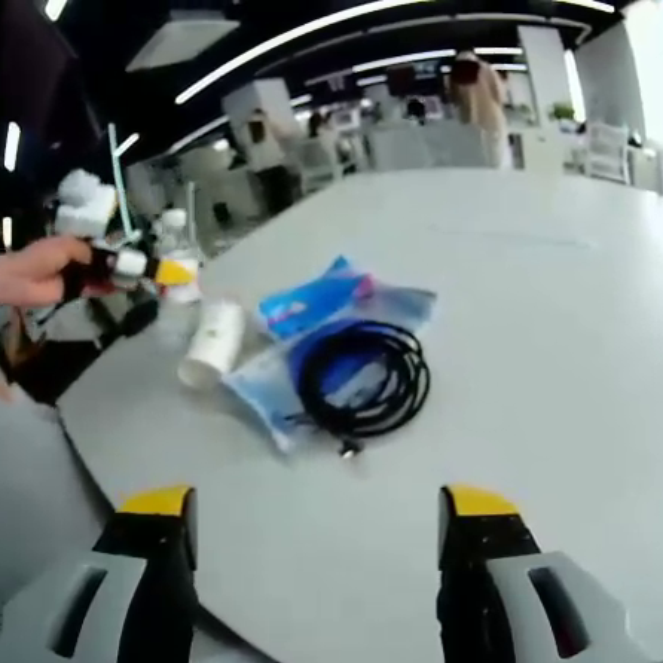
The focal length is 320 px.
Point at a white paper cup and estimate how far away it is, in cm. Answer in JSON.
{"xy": [219, 338], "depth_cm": 30.8}
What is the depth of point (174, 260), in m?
0.33
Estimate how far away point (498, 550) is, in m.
0.06
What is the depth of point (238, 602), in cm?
14.8
